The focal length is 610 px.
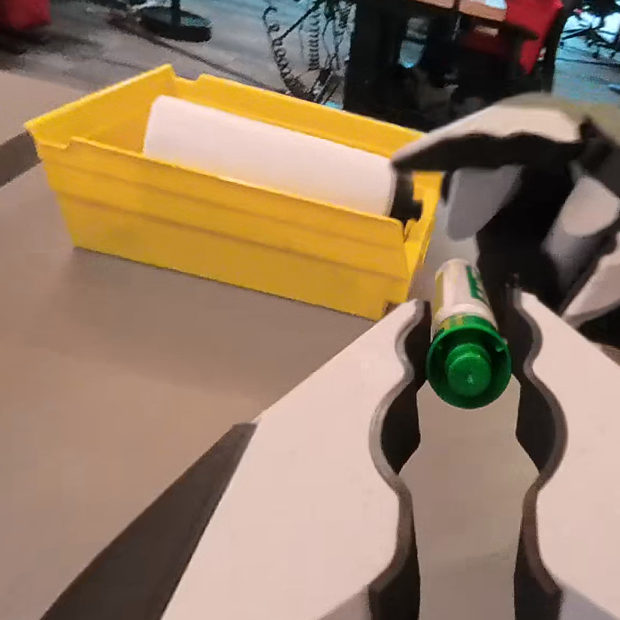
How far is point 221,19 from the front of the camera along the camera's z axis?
4373 millimetres

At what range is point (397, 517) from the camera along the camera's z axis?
0.248 ft

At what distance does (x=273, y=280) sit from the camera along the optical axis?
1.760 ft

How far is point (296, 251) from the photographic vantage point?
0.509 m

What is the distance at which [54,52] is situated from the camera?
3.320 metres

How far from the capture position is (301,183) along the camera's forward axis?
20.30 inches

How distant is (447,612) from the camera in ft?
1.010

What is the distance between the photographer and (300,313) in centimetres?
53.1

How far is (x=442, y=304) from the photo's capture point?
5.51 inches
